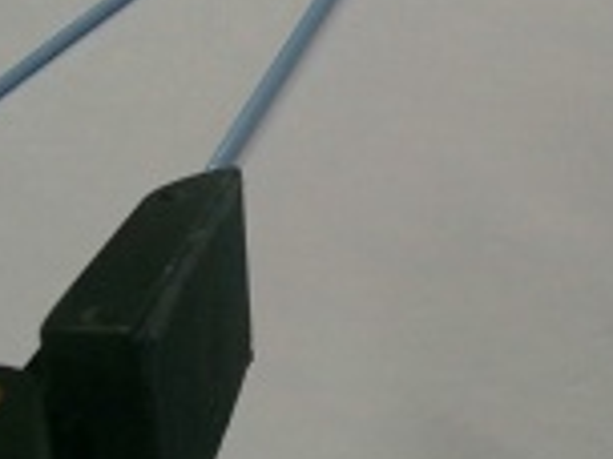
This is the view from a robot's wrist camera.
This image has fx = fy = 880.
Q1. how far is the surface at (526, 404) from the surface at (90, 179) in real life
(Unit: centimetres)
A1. 14.1 centimetres

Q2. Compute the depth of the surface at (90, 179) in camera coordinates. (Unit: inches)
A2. 10.2 inches

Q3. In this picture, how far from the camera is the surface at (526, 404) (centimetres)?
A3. 18.4 centimetres

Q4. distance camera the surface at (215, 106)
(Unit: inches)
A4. 10.2 inches

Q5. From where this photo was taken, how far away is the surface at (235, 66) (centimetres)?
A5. 26.5 centimetres

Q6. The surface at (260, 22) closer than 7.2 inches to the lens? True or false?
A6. false

